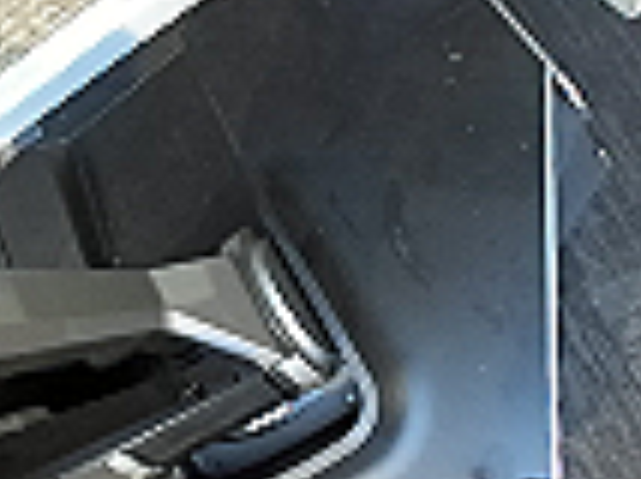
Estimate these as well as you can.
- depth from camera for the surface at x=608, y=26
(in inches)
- 26.5 in.
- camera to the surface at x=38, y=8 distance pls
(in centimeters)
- 70.0 cm.
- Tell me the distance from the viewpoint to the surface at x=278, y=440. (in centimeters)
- 44.4 cm.
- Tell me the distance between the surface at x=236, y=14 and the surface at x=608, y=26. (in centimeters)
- 46.2 cm.
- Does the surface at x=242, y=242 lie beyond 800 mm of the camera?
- Nope.
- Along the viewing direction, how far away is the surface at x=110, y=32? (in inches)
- 30.1 in.
